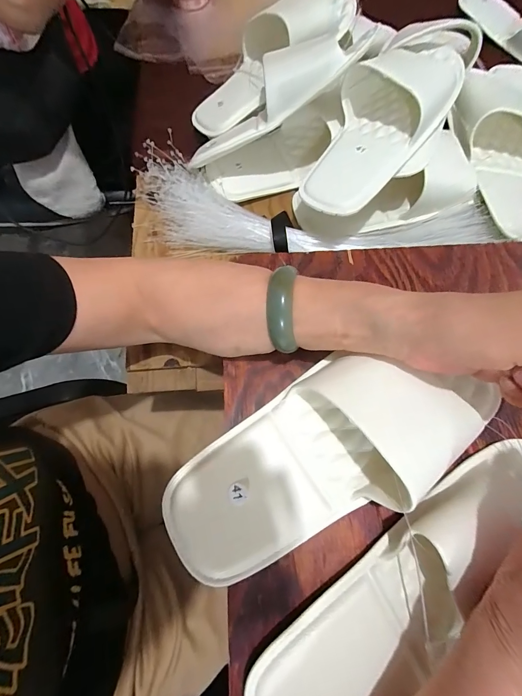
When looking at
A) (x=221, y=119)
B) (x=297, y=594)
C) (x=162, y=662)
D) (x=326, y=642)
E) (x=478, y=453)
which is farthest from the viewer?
(x=221, y=119)

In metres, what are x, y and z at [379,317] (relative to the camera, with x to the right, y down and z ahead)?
(0.075, -0.019, 0.207)

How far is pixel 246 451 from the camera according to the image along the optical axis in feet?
0.80

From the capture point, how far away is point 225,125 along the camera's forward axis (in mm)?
416

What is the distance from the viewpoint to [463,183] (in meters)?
0.39

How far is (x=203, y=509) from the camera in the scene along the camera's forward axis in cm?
22.9

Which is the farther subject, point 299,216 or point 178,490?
point 299,216

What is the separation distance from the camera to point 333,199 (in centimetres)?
32.8

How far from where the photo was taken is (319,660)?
0.20m

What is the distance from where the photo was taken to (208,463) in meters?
0.24

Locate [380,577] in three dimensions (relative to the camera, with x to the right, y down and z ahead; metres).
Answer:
(0.079, 0.152, 0.217)

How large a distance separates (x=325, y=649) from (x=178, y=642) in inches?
8.75

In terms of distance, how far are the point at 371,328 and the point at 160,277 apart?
15.9 centimetres

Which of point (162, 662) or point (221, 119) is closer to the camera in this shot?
point (162, 662)

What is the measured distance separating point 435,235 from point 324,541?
1.125ft

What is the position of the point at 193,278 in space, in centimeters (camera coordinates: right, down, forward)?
(-5.1, -5.2, 24.7)

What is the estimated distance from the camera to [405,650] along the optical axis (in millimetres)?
203

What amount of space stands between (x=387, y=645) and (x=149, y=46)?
773 mm

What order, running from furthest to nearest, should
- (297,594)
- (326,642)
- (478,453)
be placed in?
1. (478,453)
2. (297,594)
3. (326,642)

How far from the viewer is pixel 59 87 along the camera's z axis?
1.654 feet

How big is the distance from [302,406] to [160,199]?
0.955 ft

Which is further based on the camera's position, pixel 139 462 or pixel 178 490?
pixel 139 462

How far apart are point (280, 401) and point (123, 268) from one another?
0.17 metres
